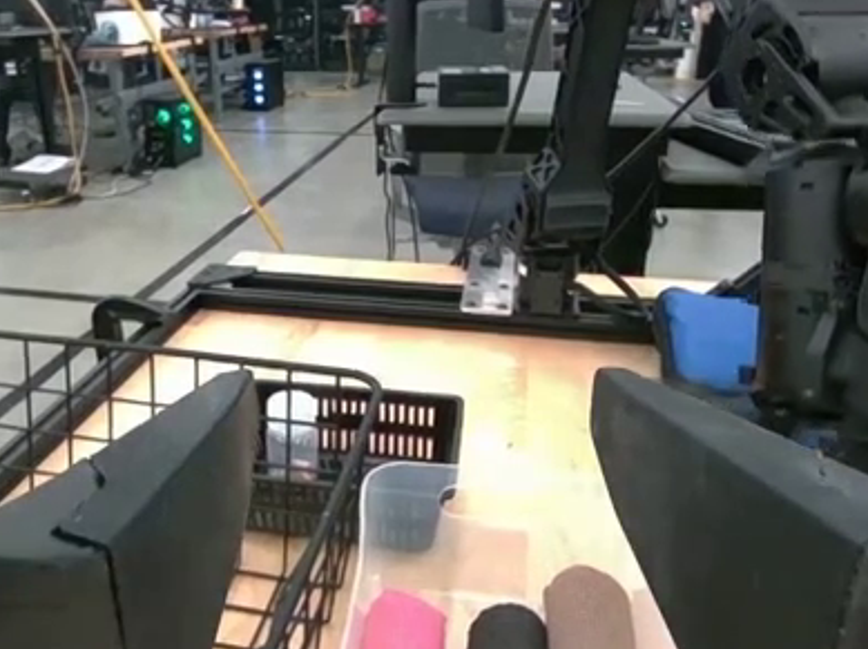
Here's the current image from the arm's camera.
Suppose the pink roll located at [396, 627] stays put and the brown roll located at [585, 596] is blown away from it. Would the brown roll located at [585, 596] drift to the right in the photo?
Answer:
yes
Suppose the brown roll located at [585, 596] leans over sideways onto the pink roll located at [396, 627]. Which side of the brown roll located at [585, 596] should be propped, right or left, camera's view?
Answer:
left
